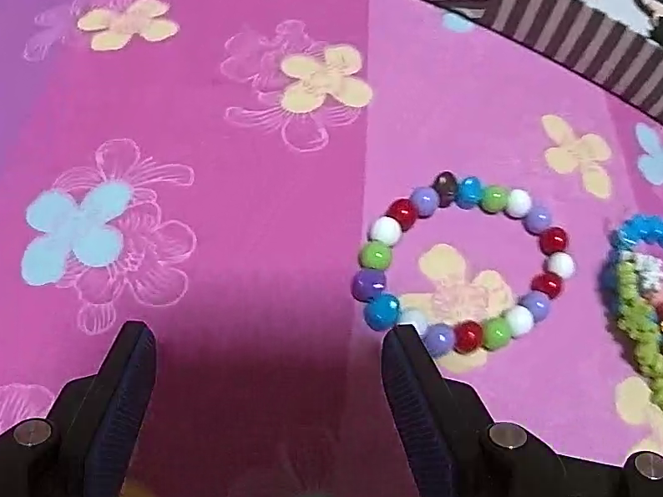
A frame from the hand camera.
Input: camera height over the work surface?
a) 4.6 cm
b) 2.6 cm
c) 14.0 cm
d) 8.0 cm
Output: c
